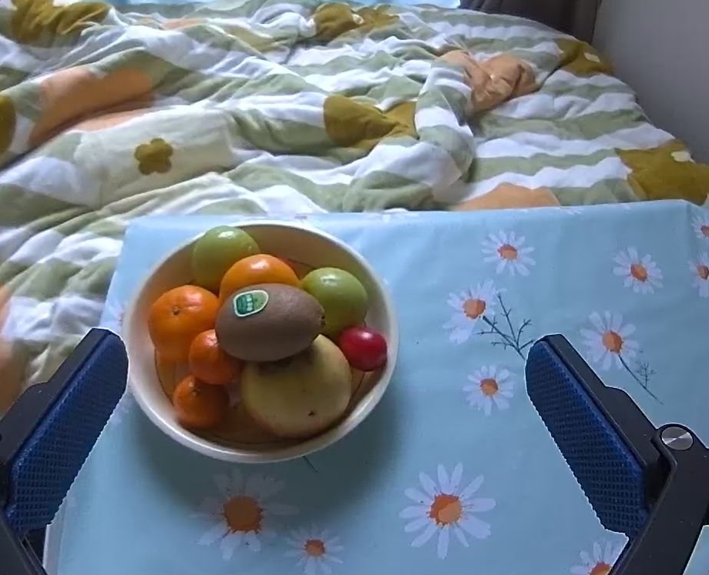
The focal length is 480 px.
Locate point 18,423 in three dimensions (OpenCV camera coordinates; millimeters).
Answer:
(-61, 29, 70)

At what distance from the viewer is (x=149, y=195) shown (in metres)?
0.70

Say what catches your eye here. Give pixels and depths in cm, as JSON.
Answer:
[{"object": "topmost kiwi", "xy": [267, 321], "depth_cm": 26.6}]

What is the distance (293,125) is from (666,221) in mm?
599

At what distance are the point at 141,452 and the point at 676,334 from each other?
467mm

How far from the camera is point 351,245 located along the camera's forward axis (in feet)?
1.41

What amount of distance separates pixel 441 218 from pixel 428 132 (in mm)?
317

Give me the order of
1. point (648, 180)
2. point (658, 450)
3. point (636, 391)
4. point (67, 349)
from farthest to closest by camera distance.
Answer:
point (648, 180), point (67, 349), point (636, 391), point (658, 450)

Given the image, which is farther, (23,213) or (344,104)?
(344,104)

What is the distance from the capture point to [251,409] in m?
0.29

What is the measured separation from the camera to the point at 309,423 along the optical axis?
283 mm

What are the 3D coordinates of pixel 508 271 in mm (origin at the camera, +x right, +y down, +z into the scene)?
(141, -12, 421)

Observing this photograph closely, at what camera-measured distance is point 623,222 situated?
467mm

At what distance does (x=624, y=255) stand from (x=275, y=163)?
0.55m

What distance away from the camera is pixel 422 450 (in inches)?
12.70

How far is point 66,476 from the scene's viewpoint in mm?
78

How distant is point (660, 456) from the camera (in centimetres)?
6.9

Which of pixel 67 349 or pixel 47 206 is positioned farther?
pixel 47 206
